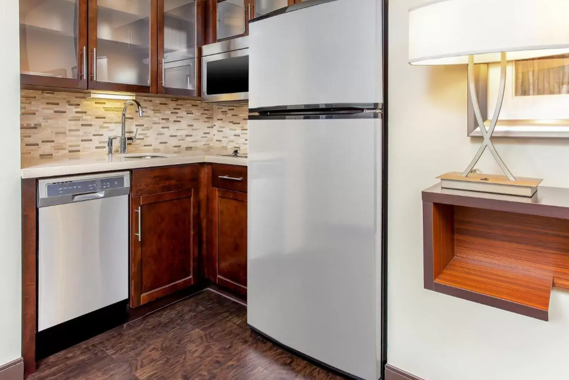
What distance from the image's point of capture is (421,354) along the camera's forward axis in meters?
1.68

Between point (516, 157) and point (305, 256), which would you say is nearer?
point (516, 157)

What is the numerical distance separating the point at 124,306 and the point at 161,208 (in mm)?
604

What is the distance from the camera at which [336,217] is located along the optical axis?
177 centimetres

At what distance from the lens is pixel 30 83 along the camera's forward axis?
1.98 meters

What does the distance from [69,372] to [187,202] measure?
3.72 ft

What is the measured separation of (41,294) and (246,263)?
3.70 feet

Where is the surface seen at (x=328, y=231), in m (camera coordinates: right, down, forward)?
(0.20, 0.19, 1.80)

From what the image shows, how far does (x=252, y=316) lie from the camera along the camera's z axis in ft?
7.20

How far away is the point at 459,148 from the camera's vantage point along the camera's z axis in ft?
4.95

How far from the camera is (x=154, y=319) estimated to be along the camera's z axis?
2.35 metres

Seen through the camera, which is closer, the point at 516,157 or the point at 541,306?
the point at 541,306

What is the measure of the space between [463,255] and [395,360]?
585 millimetres

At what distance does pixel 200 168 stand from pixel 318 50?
1.22m

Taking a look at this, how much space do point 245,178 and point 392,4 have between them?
1247mm

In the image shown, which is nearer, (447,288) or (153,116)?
(447,288)

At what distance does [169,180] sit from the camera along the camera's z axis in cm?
241

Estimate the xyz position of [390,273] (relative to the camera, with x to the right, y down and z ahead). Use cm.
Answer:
(46, 36, 174)

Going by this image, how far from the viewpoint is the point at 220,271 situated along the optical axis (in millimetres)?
2636

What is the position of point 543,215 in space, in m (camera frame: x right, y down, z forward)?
(0.71, 0.07, 1.10)

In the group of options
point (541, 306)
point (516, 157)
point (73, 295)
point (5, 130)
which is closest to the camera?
point (541, 306)

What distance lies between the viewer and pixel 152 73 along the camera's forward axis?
8.44ft

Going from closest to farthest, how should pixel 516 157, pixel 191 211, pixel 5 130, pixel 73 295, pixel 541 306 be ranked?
pixel 541 306, pixel 516 157, pixel 5 130, pixel 73 295, pixel 191 211
